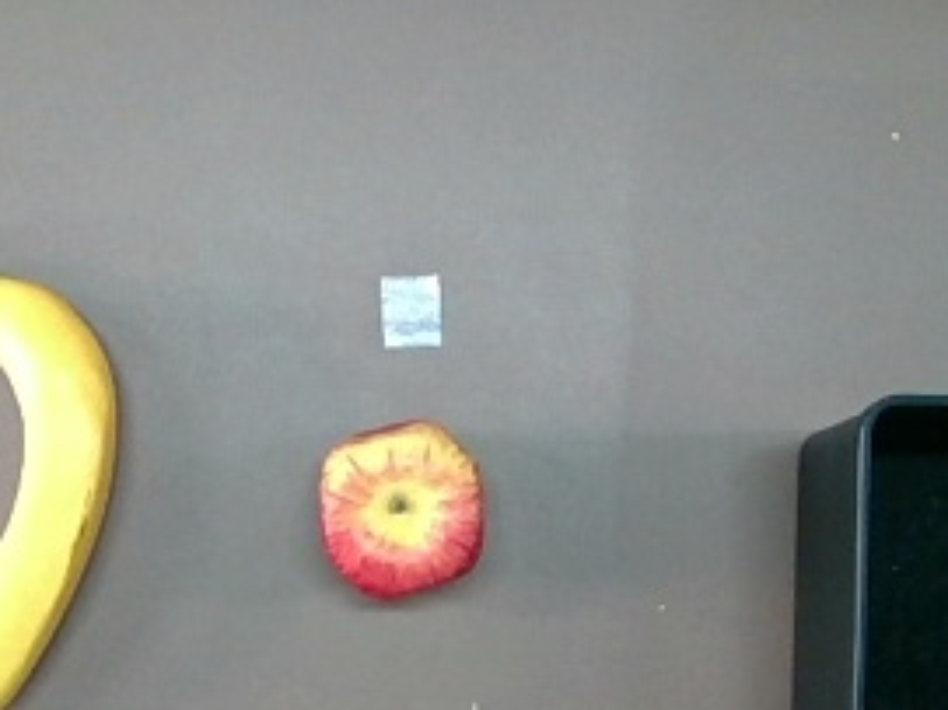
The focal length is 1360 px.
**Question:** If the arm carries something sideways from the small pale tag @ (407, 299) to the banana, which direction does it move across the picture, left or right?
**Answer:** left

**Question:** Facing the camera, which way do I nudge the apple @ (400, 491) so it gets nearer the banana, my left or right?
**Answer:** right

